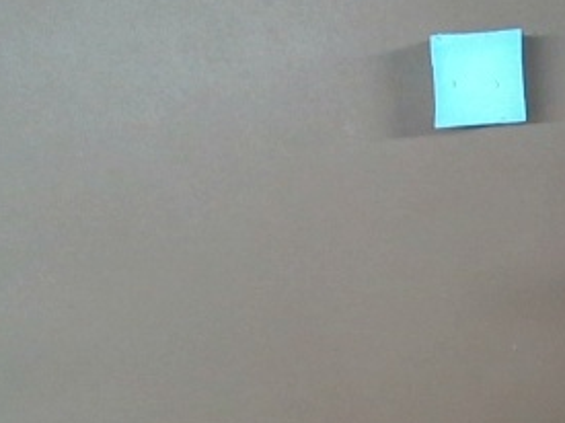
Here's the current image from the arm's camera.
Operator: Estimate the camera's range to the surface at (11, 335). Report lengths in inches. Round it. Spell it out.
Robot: Twenty-seven inches.
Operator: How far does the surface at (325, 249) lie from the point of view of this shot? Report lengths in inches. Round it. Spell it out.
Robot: Twenty-four inches.
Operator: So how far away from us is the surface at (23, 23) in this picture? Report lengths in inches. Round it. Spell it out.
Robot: Twenty-five inches.
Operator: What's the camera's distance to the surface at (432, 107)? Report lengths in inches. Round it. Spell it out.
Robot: Twenty-three inches.
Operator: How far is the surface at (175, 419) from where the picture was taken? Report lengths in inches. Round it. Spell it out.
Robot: Twenty-six inches.
